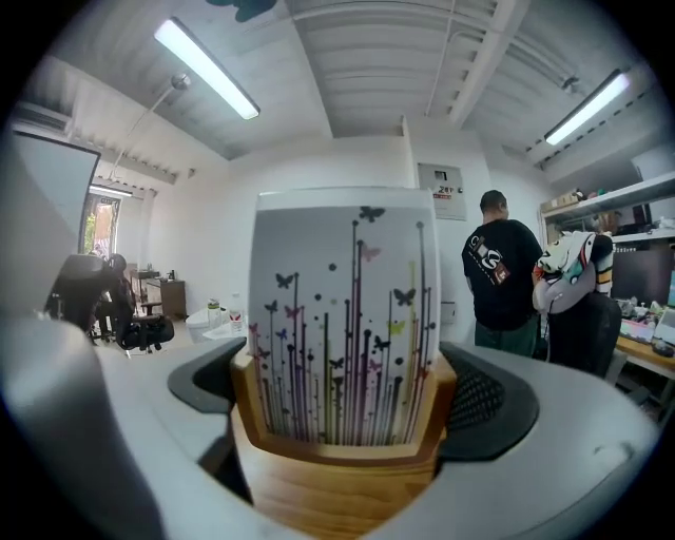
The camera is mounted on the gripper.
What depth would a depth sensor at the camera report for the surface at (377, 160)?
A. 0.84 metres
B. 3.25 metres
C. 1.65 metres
C
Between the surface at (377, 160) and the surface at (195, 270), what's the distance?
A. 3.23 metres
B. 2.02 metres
A
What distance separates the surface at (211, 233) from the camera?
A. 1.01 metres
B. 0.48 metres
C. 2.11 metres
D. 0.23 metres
C
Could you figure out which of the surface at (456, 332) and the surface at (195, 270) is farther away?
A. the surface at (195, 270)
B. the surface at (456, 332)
A
